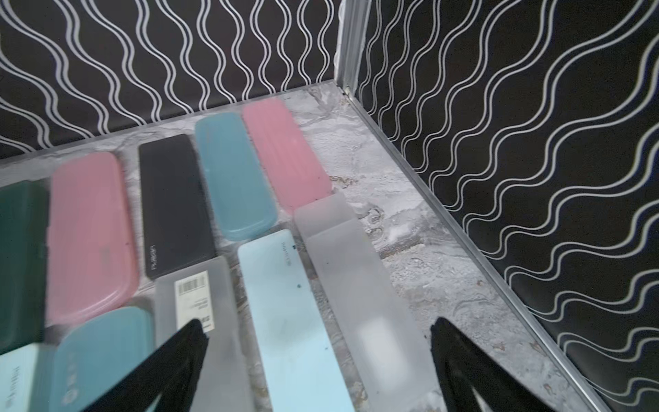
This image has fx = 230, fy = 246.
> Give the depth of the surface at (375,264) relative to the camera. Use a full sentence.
Seen from the camera, the surface at (375,264) lies at a depth of 26.7 cm.
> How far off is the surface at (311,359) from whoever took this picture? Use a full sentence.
The camera sees the surface at (311,359) at a depth of 20.8 cm.
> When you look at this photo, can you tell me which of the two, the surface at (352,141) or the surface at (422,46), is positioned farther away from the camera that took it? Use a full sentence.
Of the surface at (352,141) and the surface at (422,46), the one sitting further away is the surface at (352,141).
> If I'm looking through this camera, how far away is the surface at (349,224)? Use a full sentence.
The depth at the surface at (349,224) is 29.2 cm.
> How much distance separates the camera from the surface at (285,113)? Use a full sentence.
The distance from the camera to the surface at (285,113) is 42.0 cm.
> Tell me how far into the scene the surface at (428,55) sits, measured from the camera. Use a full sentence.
Along the camera's viewing axis, the surface at (428,55) is 30.7 cm out.
